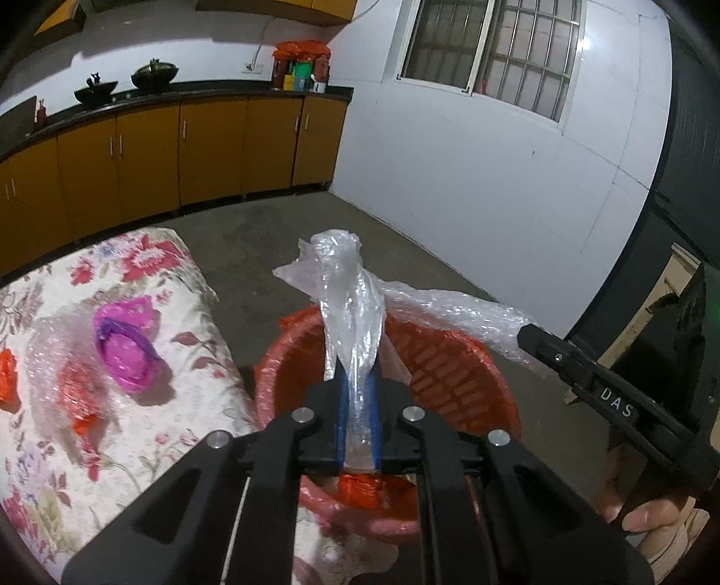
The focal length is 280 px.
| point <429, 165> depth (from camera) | 56.2 inches |
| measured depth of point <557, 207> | 38.5 inches |
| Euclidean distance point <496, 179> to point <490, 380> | 47.9 inches |
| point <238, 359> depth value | 32.2 inches |
